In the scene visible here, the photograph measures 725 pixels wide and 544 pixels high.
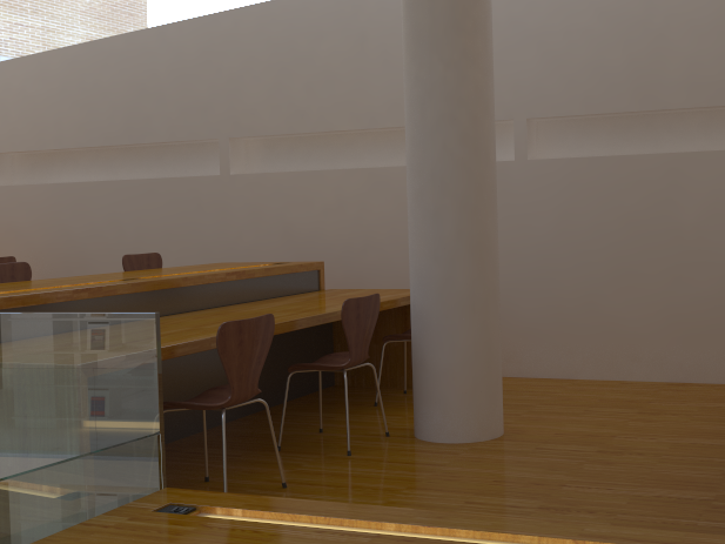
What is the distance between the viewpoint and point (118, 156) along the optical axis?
815cm

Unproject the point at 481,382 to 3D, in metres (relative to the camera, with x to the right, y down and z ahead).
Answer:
(0.55, 0.51, 4.79)

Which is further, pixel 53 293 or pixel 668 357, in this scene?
pixel 668 357

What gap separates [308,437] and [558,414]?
131 cm

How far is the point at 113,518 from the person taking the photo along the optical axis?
298 cm

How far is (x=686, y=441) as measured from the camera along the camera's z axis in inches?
182

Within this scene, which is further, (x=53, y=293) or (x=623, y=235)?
(x=623, y=235)

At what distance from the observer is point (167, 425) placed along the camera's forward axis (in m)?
5.06

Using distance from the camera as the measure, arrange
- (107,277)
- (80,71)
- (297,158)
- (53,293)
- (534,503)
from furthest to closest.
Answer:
(80,71) > (297,158) > (107,277) > (53,293) > (534,503)

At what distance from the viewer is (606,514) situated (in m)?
3.58

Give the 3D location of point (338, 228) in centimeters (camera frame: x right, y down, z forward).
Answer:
(-16, -30, 711)

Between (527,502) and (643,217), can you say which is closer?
(527,502)

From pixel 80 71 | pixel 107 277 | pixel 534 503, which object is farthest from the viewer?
pixel 80 71

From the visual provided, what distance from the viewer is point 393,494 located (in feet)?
13.0

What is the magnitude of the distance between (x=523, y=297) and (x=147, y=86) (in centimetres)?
323

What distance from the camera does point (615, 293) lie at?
6307mm

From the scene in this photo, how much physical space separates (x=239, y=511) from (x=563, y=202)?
3.92 meters

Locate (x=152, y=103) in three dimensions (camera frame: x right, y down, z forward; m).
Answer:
(-1.53, -1.23, 7.72)

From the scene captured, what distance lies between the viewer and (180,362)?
5157 millimetres

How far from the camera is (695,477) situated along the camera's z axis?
13.1ft

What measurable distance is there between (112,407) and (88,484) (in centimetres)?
37

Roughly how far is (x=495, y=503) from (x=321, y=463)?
3.25ft

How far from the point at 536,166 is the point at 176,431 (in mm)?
2797
